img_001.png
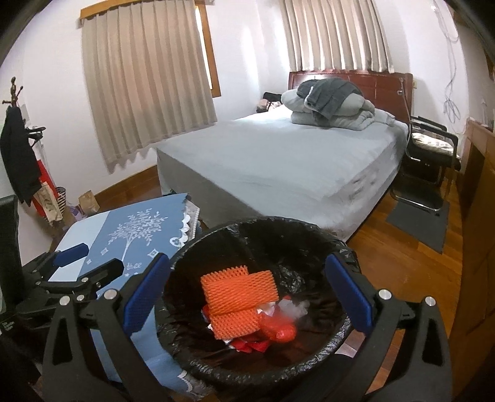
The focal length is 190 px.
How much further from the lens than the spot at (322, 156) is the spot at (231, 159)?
Just about 129 mm.
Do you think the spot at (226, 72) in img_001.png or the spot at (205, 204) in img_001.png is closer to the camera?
The spot at (205, 204) in img_001.png is closer.
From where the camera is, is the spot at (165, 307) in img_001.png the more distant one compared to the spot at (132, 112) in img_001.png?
No.
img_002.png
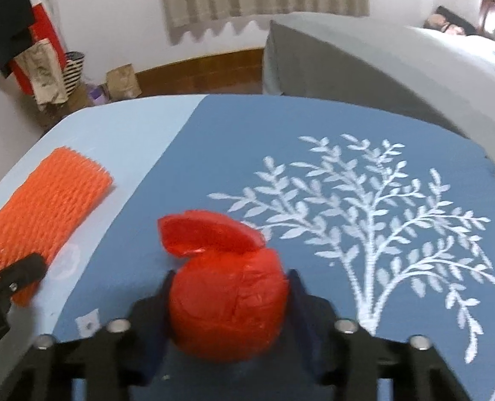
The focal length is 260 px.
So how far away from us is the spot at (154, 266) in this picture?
It's about 145 mm away.
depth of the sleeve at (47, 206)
Close to 156 mm.
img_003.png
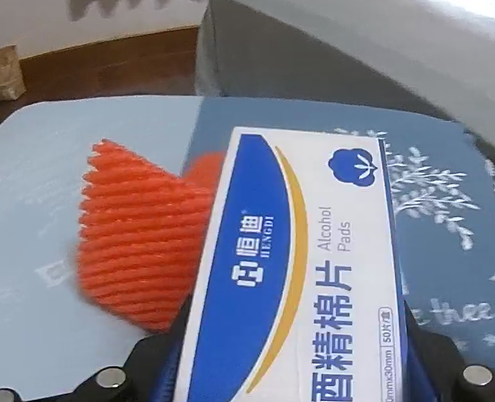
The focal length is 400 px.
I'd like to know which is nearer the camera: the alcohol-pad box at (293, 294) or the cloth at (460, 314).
The alcohol-pad box.
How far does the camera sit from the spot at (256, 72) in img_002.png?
The depth is 1828 mm.
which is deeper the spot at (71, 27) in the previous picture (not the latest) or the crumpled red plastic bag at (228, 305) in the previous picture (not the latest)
The spot at (71, 27) in the previous picture (not the latest).
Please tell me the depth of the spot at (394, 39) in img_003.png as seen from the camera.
I'd say 916 mm.
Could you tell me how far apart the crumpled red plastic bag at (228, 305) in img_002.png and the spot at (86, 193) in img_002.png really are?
Approximately 153 mm.
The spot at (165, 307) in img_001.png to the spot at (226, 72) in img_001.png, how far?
About 2881 mm.
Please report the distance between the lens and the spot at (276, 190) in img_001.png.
Close to 619 mm.
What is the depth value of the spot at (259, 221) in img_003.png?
It's about 114 mm away.
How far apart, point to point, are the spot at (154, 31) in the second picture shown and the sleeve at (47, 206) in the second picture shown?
Roughly 1886 mm in a straight line.
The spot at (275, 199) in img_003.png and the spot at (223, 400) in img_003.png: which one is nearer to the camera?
The spot at (223, 400) in img_003.png sits closer.
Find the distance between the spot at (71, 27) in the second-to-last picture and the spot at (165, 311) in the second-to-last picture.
About 2131 mm apart.
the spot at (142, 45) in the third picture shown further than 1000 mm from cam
Yes.
